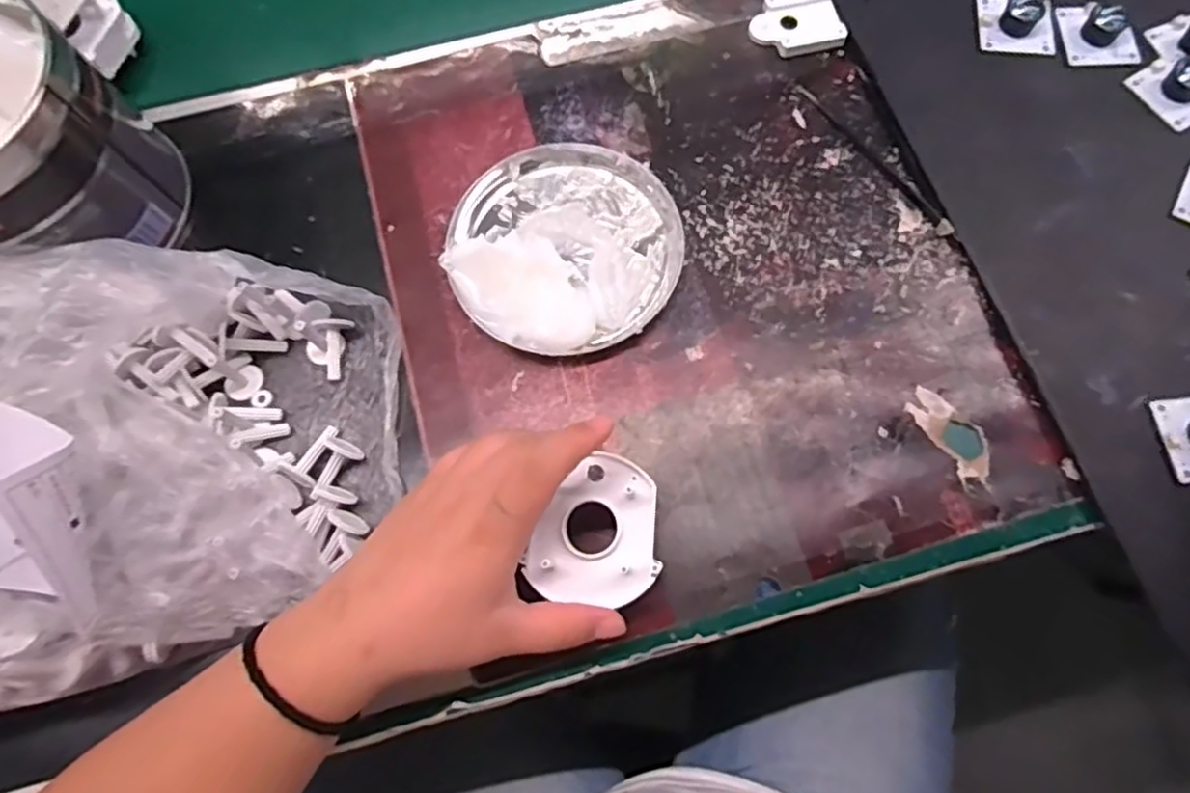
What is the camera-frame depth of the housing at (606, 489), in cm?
31.0
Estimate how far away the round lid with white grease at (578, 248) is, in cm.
37.5
